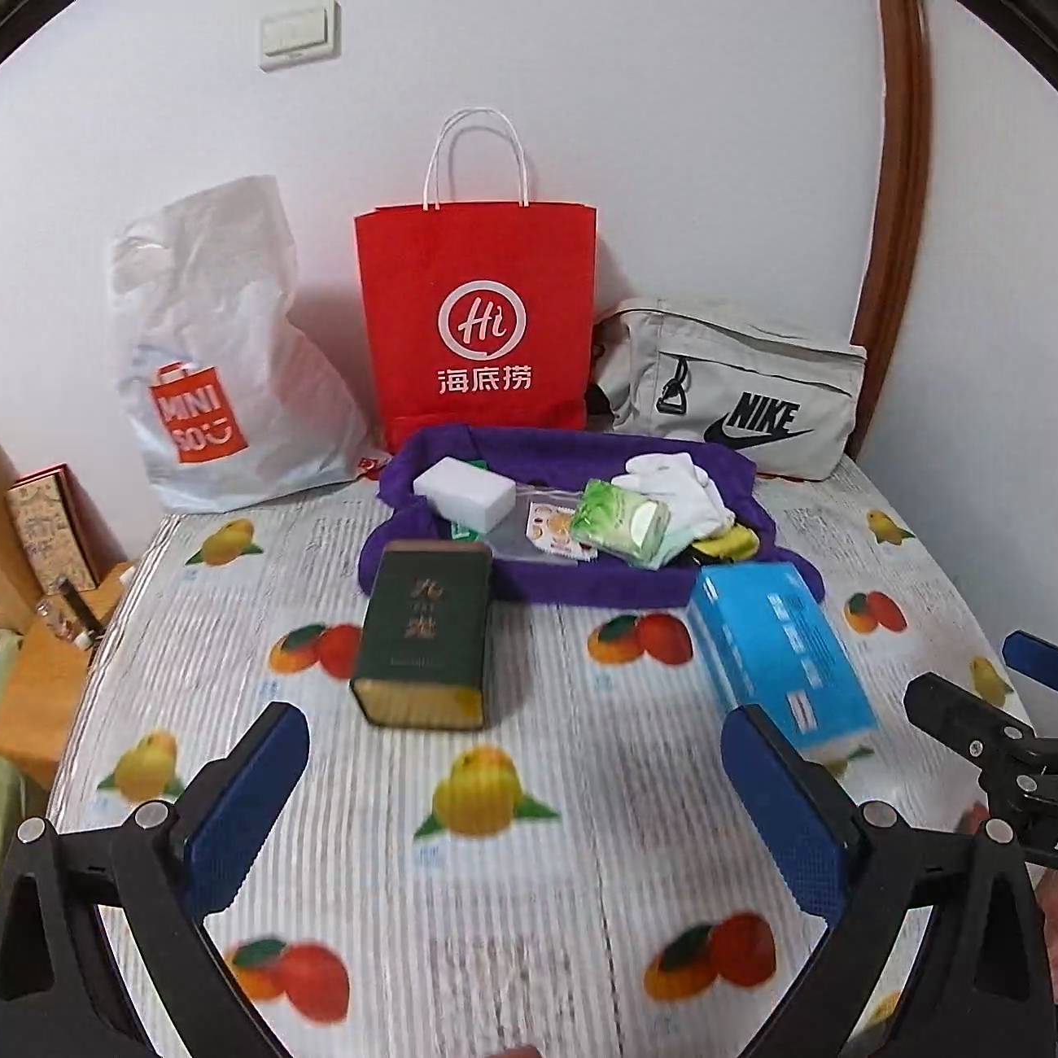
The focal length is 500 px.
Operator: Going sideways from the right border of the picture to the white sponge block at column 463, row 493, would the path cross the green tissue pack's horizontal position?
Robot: yes
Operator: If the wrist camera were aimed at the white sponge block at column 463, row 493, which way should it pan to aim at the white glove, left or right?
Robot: right
